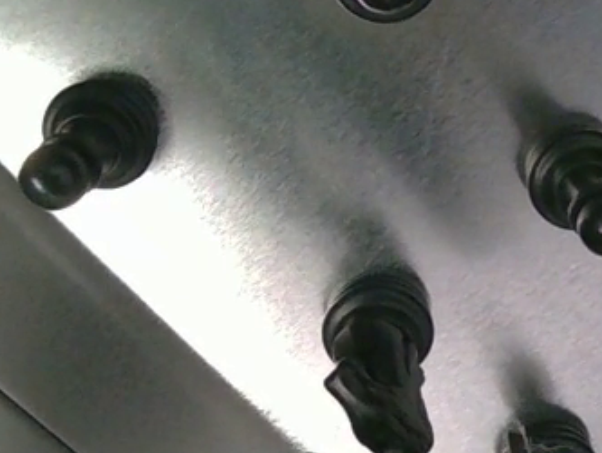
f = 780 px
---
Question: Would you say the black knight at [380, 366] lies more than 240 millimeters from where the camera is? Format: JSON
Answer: {"estimate": false}

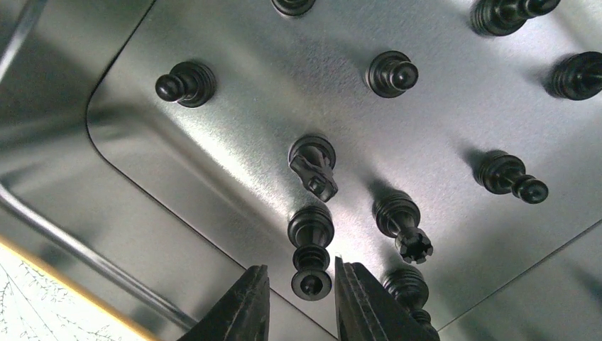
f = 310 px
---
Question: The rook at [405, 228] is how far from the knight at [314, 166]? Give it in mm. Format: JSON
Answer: {"estimate_mm": 40}

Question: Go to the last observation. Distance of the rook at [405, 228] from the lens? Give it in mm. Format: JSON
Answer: {"estimate_mm": 107}

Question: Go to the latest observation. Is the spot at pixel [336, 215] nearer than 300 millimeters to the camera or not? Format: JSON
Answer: {"estimate": true}

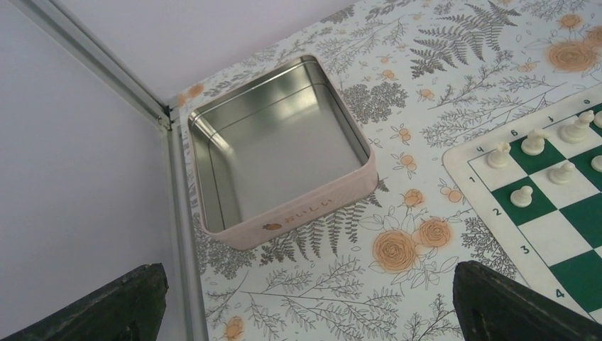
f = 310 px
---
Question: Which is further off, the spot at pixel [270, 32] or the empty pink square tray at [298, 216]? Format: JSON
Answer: {"estimate": "spot at pixel [270, 32]"}

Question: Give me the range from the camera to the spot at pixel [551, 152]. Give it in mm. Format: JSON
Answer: {"estimate_mm": 288}

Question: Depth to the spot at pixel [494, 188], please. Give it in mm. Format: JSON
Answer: {"estimate_mm": 288}

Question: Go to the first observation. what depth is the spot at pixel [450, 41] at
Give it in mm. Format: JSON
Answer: {"estimate_mm": 109}

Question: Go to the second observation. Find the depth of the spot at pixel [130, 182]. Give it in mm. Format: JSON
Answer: {"estimate_mm": 125}

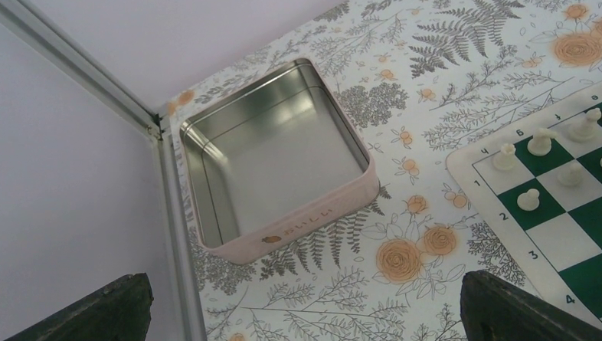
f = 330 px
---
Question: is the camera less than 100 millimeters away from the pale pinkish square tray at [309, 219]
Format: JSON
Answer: {"estimate": false}

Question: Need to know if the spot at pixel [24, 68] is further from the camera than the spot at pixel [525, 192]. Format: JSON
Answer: {"estimate": true}

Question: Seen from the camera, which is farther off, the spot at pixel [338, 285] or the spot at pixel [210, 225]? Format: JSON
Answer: {"estimate": "spot at pixel [210, 225]"}

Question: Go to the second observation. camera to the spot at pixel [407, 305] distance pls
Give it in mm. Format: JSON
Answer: {"estimate_mm": 126}

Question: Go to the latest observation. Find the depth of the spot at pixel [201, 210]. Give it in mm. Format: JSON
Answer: {"estimate_mm": 362}

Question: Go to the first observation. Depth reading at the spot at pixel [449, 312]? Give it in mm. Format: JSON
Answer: {"estimate_mm": 127}

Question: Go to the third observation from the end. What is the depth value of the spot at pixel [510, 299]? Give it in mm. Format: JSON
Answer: {"estimate_mm": 138}

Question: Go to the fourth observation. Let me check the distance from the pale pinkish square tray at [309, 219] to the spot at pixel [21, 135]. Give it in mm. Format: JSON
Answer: {"estimate_mm": 286}

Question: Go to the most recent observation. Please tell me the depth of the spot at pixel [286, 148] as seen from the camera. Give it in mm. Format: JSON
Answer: {"estimate_mm": 409}

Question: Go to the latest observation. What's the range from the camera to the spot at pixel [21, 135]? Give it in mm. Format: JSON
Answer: {"estimate_mm": 310}

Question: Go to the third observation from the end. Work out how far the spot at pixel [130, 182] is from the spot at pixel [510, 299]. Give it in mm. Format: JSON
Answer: {"estimate_mm": 175}

